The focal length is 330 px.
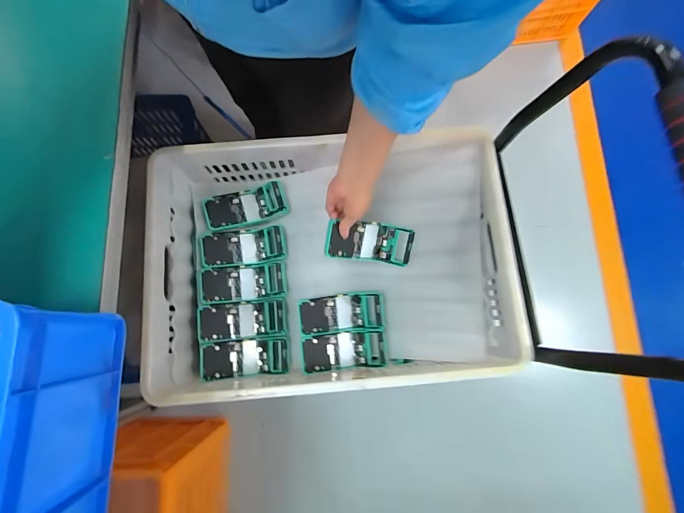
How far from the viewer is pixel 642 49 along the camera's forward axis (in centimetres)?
40.9

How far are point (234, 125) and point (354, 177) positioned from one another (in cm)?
56.5

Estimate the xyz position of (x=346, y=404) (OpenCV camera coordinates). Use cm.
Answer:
(1.3, 47.9, 107.9)

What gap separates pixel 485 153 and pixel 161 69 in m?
0.854

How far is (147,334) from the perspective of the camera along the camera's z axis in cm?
56.3

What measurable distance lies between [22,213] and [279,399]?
0.879 metres

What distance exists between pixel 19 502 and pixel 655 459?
159.7cm

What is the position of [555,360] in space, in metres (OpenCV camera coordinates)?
(0.366, 0.178, 0.572)

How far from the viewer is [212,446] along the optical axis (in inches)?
36.71

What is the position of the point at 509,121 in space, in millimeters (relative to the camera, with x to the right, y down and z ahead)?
(299, -239, 594)

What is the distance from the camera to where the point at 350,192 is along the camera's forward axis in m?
0.512

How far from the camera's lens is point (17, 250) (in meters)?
0.405

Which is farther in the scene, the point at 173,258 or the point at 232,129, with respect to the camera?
the point at 232,129

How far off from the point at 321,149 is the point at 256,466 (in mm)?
950

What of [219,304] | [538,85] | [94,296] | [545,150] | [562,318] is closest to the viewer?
[94,296]

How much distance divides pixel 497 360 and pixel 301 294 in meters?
0.417

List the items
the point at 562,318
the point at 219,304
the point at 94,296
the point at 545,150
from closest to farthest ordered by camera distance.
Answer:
the point at 94,296, the point at 219,304, the point at 562,318, the point at 545,150

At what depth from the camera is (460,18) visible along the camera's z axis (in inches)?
10.11

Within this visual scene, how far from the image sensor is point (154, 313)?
0.586 metres

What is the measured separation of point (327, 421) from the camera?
1091 millimetres

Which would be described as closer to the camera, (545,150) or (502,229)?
(502,229)

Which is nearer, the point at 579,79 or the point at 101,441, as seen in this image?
the point at 101,441

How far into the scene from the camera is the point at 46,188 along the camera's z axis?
1.433 feet
